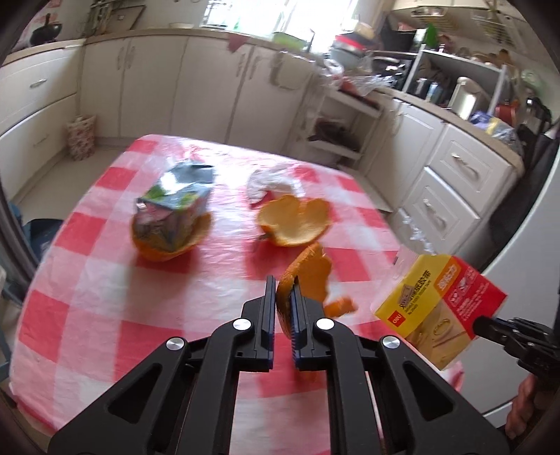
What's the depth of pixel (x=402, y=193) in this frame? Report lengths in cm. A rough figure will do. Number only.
83
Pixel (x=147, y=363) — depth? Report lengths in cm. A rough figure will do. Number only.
5
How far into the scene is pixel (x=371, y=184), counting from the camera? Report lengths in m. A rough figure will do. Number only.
1.04
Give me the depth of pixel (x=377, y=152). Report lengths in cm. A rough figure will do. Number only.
101
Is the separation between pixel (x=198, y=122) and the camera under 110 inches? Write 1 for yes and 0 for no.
1
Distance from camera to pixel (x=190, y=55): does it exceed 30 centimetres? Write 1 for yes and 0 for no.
1
